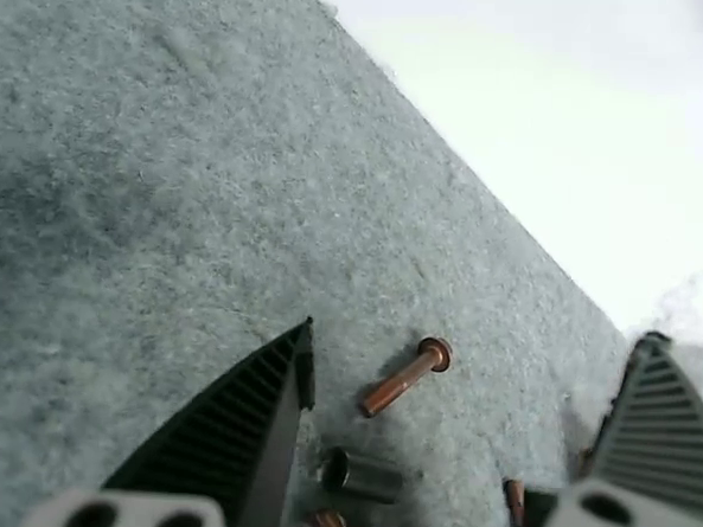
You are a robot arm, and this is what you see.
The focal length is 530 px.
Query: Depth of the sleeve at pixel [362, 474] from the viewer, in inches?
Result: 8.4 inches from the camera.
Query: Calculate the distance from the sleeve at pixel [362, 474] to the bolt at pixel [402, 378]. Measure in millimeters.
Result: Approximately 63 millimeters.
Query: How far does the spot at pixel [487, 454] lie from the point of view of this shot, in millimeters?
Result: Approximately 304 millimeters.
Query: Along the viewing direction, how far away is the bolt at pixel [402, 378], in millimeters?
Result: Close to 267 millimeters.
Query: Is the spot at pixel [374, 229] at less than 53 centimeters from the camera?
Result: yes
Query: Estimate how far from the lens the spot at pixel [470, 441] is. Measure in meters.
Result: Looks like 0.297 meters.
